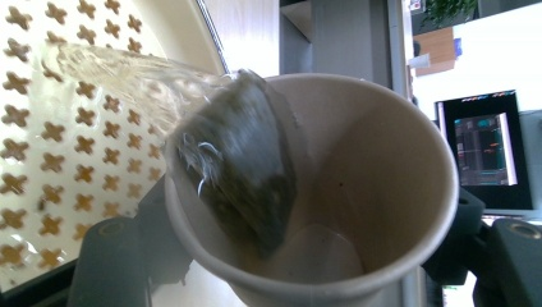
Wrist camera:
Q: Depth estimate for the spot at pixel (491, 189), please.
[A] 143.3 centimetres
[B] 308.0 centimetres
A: [A]
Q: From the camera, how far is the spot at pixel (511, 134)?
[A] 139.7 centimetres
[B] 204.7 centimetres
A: [A]
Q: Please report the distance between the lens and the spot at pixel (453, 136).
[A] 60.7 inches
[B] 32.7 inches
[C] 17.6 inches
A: [A]
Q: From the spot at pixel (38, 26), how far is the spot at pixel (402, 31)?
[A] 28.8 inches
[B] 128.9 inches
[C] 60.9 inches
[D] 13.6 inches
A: [C]
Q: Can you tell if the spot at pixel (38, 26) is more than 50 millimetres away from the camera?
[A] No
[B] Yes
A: [B]
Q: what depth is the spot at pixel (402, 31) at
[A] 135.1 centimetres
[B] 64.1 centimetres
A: [A]
